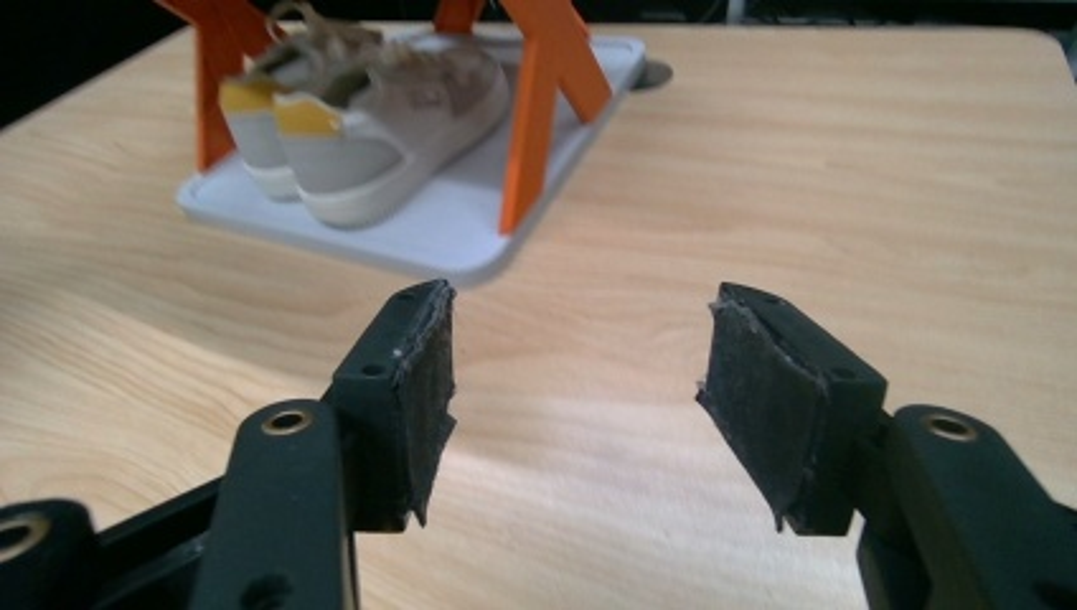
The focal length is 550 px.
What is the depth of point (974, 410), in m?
0.191
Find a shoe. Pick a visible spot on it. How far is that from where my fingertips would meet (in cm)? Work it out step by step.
Where the fingertips would meet: at (580, 347), depth: about 11.2 cm
Shoe: at (372, 128), depth: about 27.3 cm
Ahead = object depth - fingertip depth = 27.3 - 11.2 = 16.1 cm
Right of the fingertips: about -9.1 cm
Down from the fingertips: about -9.7 cm
Distance = sqrt(ahead^2 + right^2 + down^2) = sqrt(16.1^2 + (-9.1)^2 + (-9.7)^2) = 20.9 cm
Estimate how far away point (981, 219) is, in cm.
25.0
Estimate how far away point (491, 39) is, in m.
0.445
